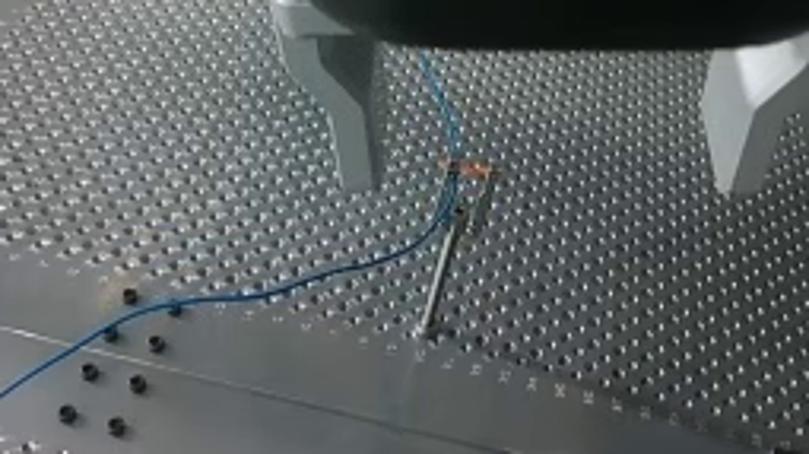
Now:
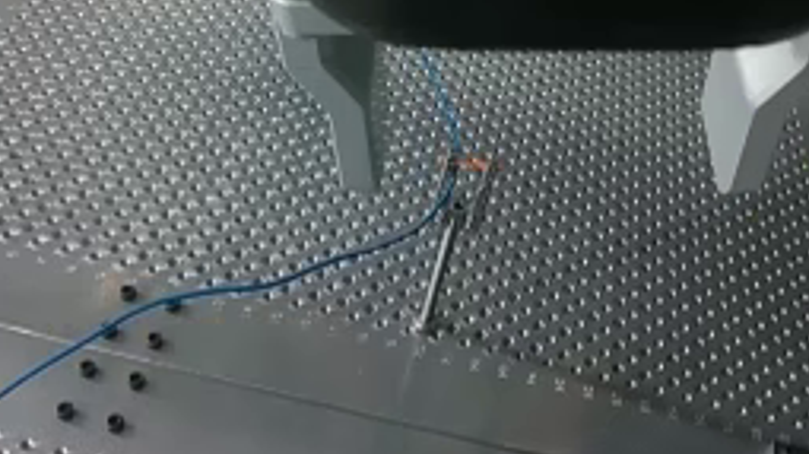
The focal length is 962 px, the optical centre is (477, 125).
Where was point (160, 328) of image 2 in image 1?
[161, 331]
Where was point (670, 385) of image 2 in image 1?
[671, 391]
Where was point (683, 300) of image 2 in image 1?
[685, 305]
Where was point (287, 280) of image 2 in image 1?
[288, 284]
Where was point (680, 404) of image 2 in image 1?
[681, 410]
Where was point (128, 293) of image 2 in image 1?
[130, 297]
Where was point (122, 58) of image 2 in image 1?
[125, 61]
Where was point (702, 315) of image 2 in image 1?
[703, 321]
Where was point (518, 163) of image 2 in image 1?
[520, 168]
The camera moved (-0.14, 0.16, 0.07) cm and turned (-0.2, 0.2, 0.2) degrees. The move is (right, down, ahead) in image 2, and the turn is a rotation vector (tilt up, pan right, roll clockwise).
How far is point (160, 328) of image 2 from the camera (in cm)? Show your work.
Same point in image 1: (161, 331)
Lens distortion: small
With the camera's turn undone = (161, 331) rotated by (0.2, -0.2, -0.2) degrees = (158, 329)
Disparity in x = 158 - 160 = -2 px, too small to triangulate
Depth by eye ≈ 63.0 cm
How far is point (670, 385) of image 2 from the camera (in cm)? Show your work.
Same point in image 1: (671, 391)
Lens distortion: small
With the camera's turn undone = (671, 391) rotated by (0.2, -0.2, -0.2) degrees = (668, 387)
Disparity in x = 668 - 670 = -2 px, too small to triangulate
Depth by eye ≈ 68.1 cm
